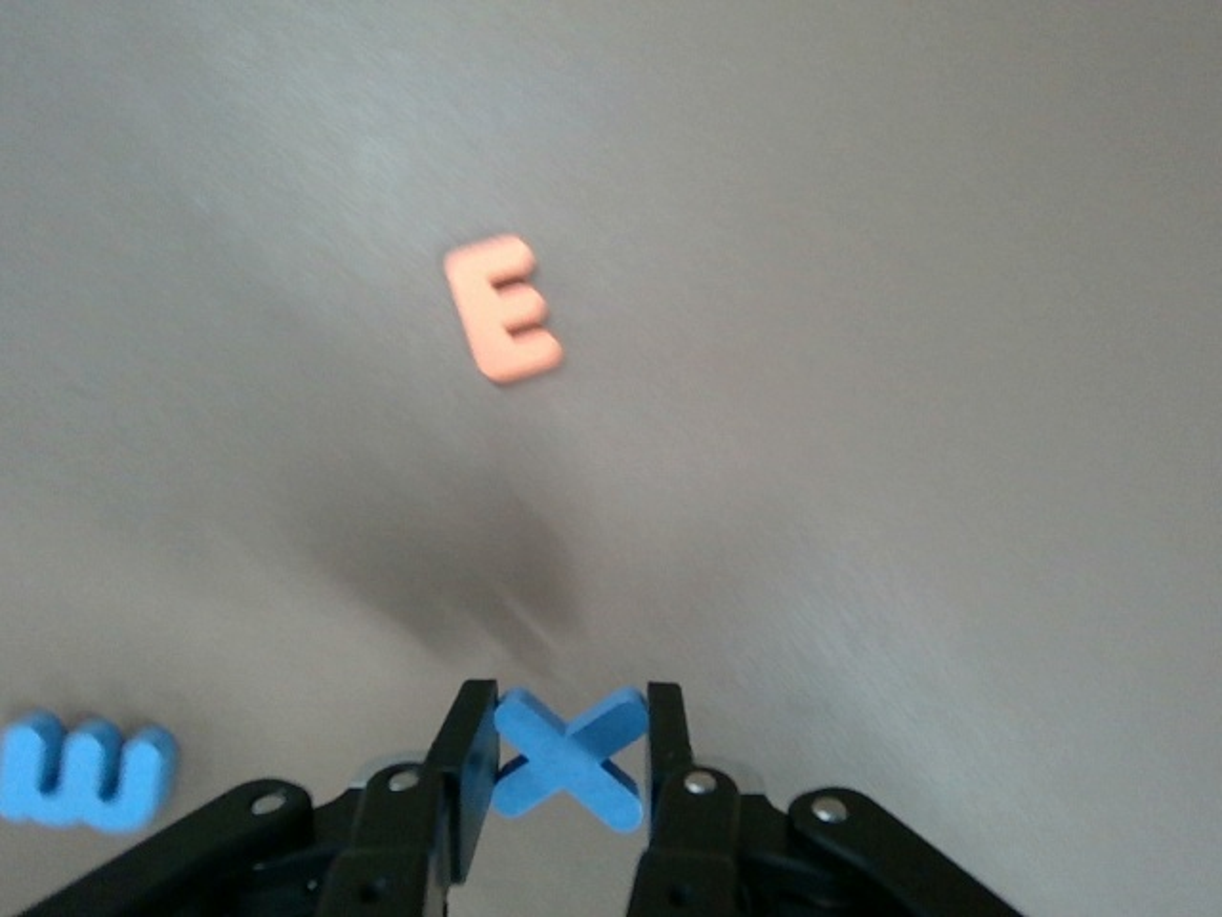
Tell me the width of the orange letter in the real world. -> ~0.8 in
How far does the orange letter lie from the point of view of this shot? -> ~7.1 in
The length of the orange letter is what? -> ~1.4 in
